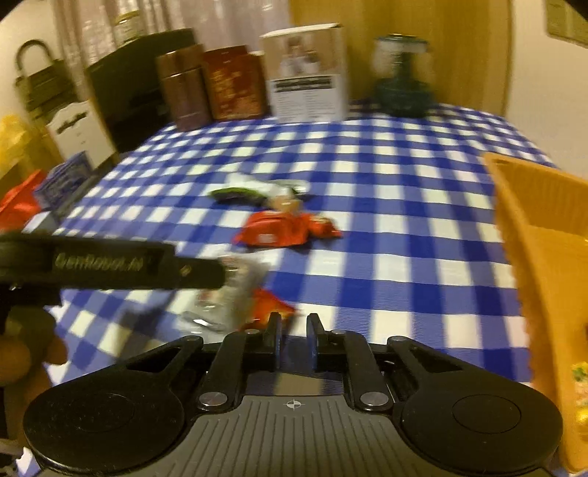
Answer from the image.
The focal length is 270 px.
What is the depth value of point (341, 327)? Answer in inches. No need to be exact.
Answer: 7
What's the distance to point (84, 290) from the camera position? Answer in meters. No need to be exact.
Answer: 0.24
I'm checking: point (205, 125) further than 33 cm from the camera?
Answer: Yes.
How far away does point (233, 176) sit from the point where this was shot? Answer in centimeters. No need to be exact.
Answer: 33
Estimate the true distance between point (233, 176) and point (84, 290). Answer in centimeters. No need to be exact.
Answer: 23
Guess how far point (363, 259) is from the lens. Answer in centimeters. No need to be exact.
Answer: 22
